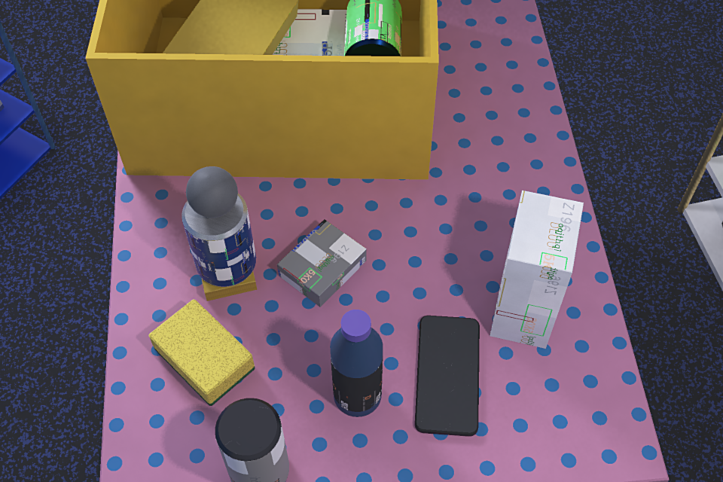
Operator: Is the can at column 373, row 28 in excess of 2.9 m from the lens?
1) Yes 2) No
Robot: 2
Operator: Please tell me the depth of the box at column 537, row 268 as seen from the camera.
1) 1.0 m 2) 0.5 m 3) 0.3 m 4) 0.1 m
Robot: 1
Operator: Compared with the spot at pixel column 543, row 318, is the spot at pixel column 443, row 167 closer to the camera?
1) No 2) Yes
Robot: 1
